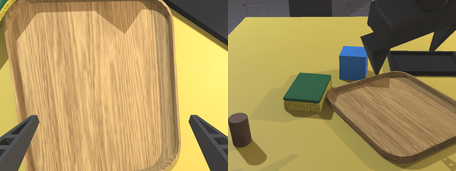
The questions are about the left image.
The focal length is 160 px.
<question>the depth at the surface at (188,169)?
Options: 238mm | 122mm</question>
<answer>238mm</answer>
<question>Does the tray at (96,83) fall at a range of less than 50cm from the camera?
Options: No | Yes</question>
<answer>Yes</answer>
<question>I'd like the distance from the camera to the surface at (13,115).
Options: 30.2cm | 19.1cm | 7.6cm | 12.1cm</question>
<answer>19.1cm</answer>
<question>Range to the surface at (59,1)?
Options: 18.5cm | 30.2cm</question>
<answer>18.5cm</answer>
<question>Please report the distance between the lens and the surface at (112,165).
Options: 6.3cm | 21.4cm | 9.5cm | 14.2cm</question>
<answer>21.4cm</answer>
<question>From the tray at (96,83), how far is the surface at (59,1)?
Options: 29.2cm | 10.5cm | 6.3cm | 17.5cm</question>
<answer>10.5cm</answer>
